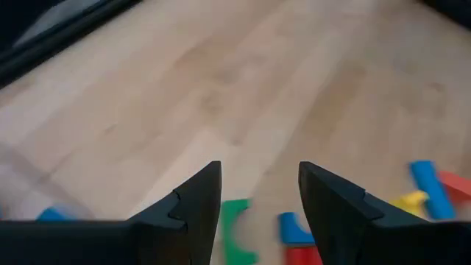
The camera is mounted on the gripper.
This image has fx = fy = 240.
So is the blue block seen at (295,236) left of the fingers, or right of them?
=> right
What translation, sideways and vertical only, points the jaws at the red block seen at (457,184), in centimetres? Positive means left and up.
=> [-27.9, -11.1]
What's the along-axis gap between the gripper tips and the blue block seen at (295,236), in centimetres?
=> 9.1
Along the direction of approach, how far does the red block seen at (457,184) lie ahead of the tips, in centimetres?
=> 17.4
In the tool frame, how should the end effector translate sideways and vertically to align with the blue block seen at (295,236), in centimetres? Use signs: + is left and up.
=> [-4.7, -12.0]
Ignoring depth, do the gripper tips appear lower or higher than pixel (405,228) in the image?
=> higher
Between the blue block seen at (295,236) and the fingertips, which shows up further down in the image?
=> the blue block seen at (295,236)
